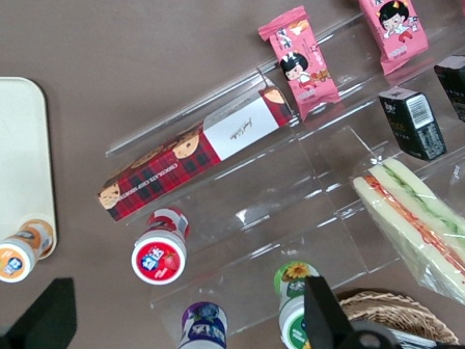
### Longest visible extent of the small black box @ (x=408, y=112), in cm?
8.1 cm

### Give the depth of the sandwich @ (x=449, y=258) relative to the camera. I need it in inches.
13.3 in

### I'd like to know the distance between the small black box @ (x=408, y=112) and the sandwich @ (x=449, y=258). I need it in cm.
14.1 cm

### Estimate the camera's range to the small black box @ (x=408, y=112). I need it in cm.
39.4 cm

